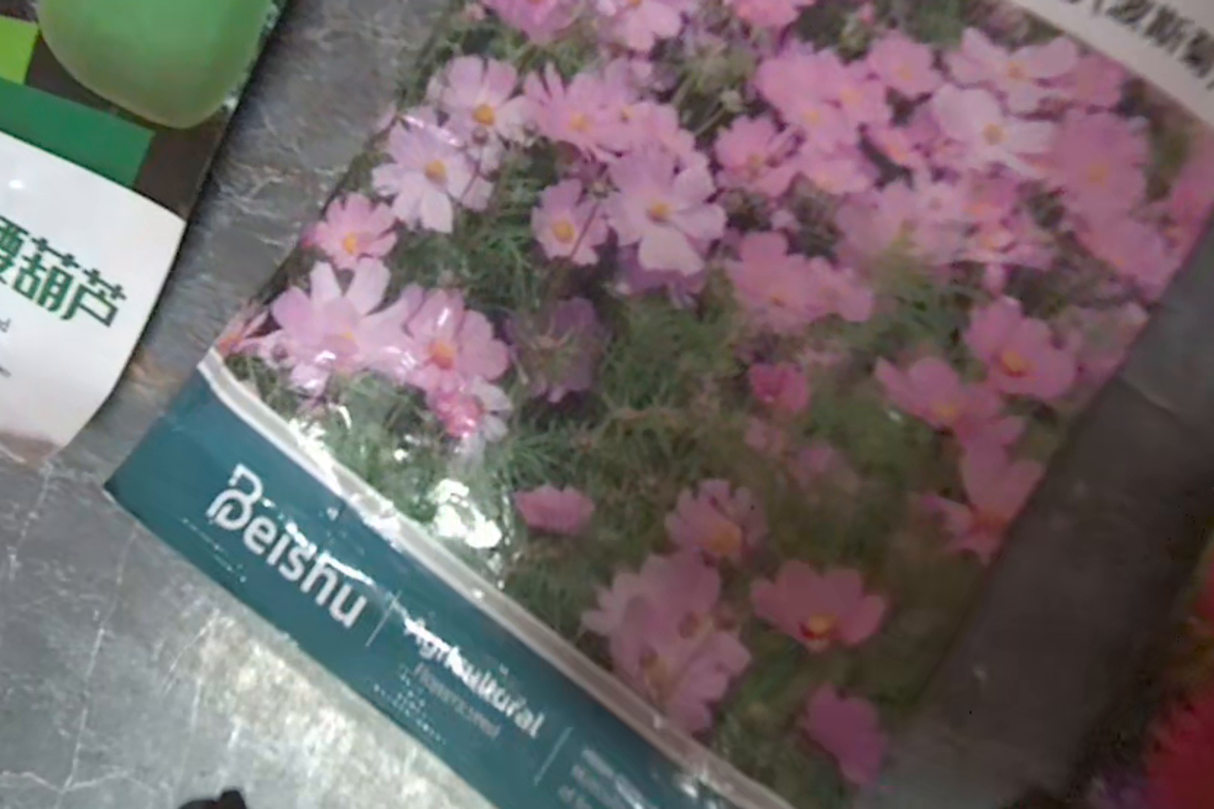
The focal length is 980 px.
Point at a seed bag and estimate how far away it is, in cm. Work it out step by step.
Pixel: (616, 430)
Edge pixels: (434, 29), (1063, 419)
Span in the image = sqrt((1063 - 434)^2 + (419 - 29)^2) = 740 px
Actual span ≈ 10.3 cm
Depth = focal length * actual span / span in the image = 980 * 10.3 / 740 = 13.6 cm
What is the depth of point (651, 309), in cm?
14.1
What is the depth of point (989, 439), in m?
0.135
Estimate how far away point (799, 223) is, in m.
0.140
